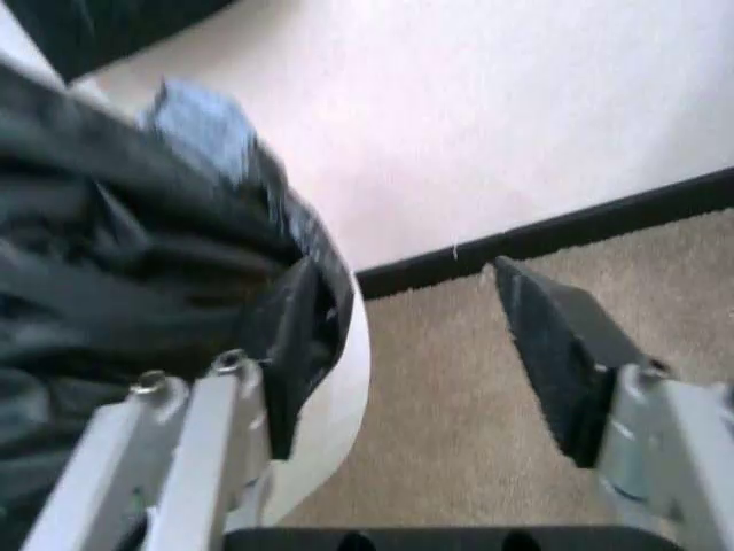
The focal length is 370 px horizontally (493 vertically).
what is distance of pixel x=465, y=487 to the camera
46 cm
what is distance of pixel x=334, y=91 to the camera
45 cm
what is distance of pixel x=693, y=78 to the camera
43 cm
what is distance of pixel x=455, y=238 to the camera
59 cm
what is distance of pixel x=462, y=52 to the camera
42 cm
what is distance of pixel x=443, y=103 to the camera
46 cm
